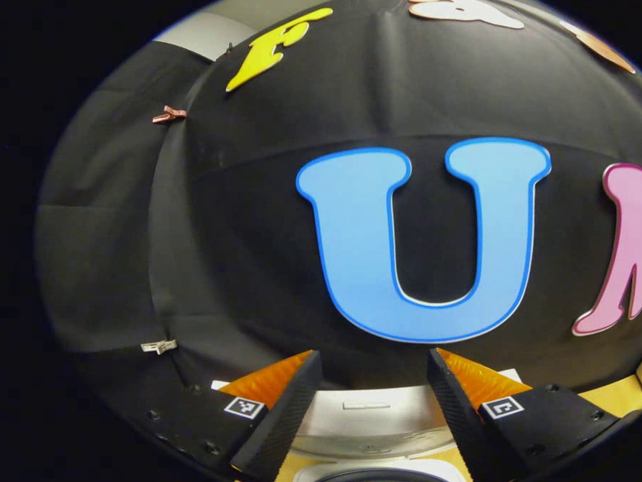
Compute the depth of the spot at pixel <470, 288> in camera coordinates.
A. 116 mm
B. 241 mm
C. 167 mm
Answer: B
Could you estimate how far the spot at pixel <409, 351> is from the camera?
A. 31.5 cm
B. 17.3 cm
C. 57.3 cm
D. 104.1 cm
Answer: A
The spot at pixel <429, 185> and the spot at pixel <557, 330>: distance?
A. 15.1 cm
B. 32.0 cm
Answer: B
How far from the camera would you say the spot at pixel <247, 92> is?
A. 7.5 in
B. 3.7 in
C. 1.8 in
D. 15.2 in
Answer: D
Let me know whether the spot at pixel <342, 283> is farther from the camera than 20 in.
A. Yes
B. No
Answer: B
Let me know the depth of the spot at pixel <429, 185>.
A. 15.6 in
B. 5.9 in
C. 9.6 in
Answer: C
